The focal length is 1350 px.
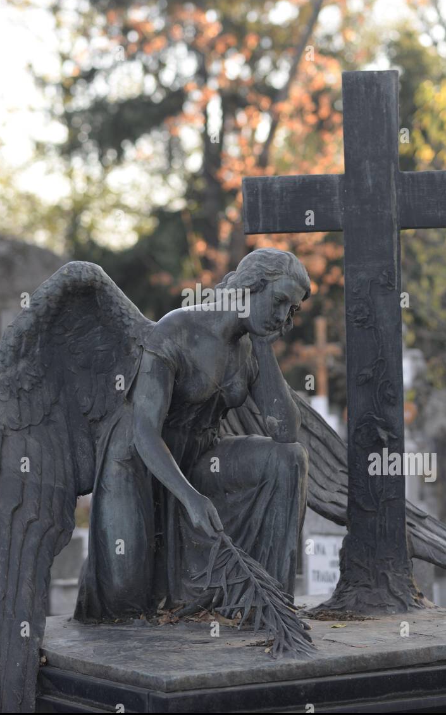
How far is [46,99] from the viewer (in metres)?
24.2

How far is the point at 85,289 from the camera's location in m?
5.41

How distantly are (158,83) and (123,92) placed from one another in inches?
43.3

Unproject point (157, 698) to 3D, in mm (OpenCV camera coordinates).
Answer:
(-211, 1104, 4401)

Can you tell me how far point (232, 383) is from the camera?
5492 millimetres

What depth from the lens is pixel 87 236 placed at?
28595mm

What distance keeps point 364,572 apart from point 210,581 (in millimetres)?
1163

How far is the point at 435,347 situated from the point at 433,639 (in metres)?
15.1

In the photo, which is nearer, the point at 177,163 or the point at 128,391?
the point at 128,391

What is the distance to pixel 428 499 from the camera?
619 inches

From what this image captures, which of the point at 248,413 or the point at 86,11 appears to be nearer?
the point at 248,413

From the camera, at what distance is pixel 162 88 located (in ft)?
72.8

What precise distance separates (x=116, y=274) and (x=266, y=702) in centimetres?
1766

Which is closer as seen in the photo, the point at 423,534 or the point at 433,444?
the point at 423,534

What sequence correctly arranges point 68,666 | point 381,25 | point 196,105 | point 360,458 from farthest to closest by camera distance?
point 381,25 > point 196,105 > point 360,458 > point 68,666

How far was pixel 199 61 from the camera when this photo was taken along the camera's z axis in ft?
69.6

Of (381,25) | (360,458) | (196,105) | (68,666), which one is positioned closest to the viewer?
(68,666)

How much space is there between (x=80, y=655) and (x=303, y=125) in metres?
17.3

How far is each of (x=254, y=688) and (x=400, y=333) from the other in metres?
2.01

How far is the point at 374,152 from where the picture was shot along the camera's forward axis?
5.99 metres

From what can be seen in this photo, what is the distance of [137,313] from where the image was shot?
5.62m

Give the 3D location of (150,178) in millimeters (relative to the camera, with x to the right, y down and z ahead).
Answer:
(-1433, -3519, 26536)

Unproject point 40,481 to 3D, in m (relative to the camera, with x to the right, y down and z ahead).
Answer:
(-0.73, 0.49, 5.37)
